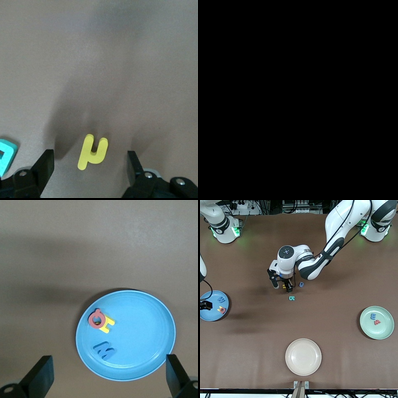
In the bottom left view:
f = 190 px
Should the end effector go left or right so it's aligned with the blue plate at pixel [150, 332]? Right
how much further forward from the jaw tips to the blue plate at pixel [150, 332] 22.9 cm
